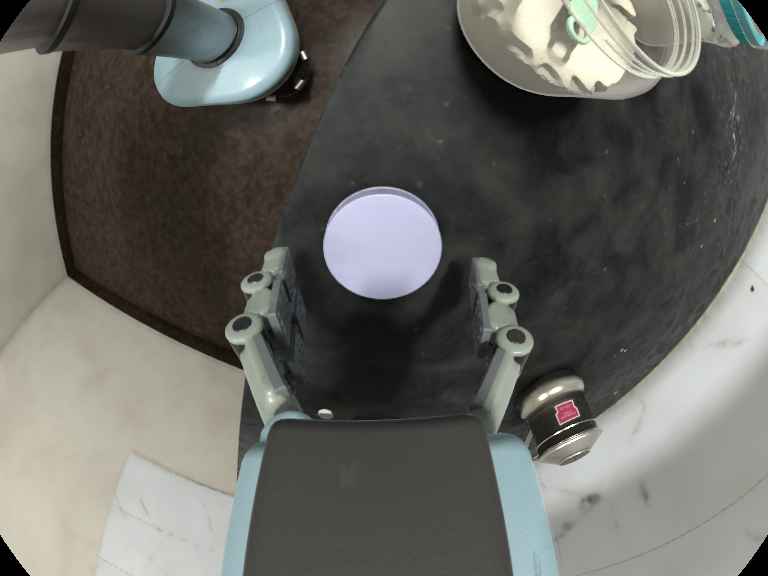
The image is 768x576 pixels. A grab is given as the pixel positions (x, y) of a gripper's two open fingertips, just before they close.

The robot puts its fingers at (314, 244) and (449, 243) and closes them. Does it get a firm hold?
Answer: Yes

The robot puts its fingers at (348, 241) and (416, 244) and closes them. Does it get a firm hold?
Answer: No

